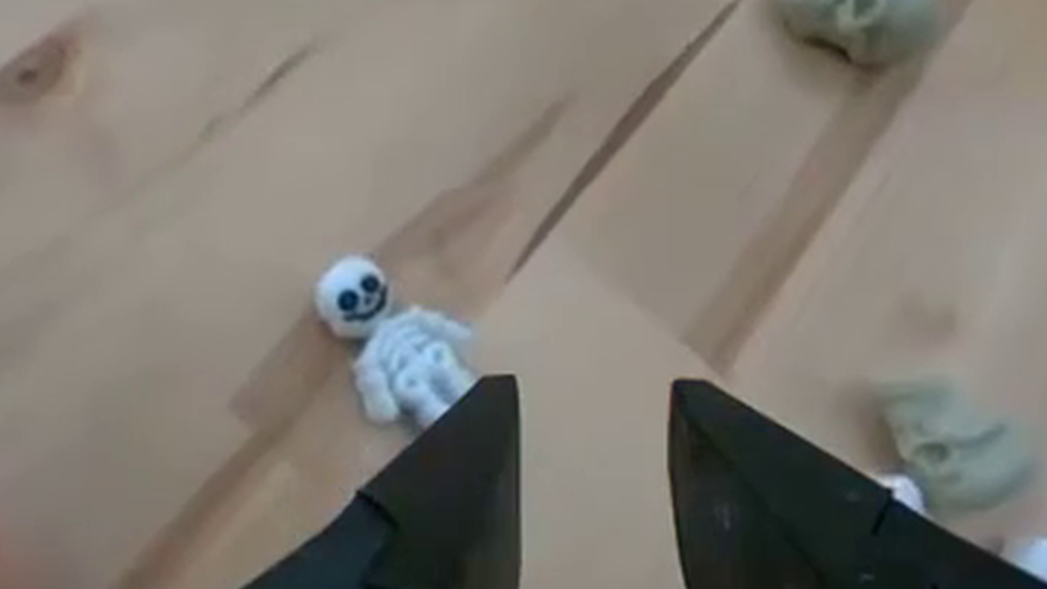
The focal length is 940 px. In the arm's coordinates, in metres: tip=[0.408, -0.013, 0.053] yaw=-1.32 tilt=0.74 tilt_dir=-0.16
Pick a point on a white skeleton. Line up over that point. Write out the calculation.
White skeleton: at (395, 340)
Spot straight below the gripper: (458, 466)
Offset right in the image ~ -0.014 m
Offset up in the image ~ 0.019 m
Image right, in the arm's axes = (cos(yaw), sin(yaw)) = (cos(-1.32), sin(-1.32)) = (0.248, -0.969)
Image up, in the arm's axes = (-sin(yaw), cos(yaw)) = (0.969, 0.248)
Move = offset right * image right + offset up * image up = -0.014 * (0.248, -0.969) + 0.019 * (0.969, 0.248) = (0.015, 0.018) m
Target = tip + move = (0.408, -0.013) + (0.015, 0.018) = (0.423, 0.005) m
Distance to move = sqrt(0.015**2 + 0.018**2) = 0.023 m
Lined up already (within 0.02 m)? 0.023 >= 0.02, so no
